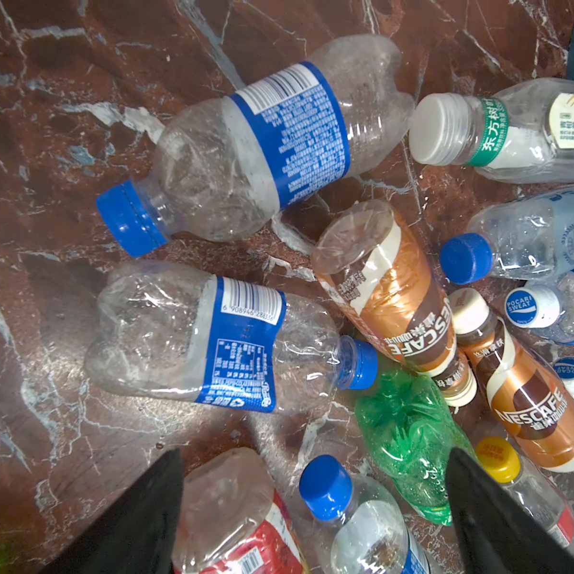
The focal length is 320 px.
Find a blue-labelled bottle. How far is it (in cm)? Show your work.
Location: (539, 236)
Edge pixels: (527, 197), (547, 278)
Span in the image = sqrt((547 - 527)^2 + (278 - 197)^2) = 83 px
Physical span: about 5.5 cm
Distance = focal length * physical span / span in the image = 320 * 5.5 / 83 = 21.2 cm
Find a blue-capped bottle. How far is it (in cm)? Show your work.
Location: (255, 148)
Edge pixels: (106, 223), (396, 89)
Span in the image = sqrt((396 - 106)^2 + (223 - 89)^2) = 319 px
Physical span: about 14.5 cm
Distance = focal length * physical span / span in the image = 320 * 14.5 / 319 = 14.5 cm
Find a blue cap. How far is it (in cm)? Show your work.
Location: (128, 214)
Edge pixels: (112, 233), (152, 206)
Span in the image = sqrt((152 - 112)^2 + (233 - 206)^2) = 48 px
Physical span: about 2.0 cm
Distance = focal length * physical span / span in the image = 320 * 2.0 / 48 = 13.3 cm
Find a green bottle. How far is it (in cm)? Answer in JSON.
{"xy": [412, 433], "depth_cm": 19.2}
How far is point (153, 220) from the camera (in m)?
0.143
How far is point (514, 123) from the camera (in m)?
0.208
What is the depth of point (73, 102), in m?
0.158
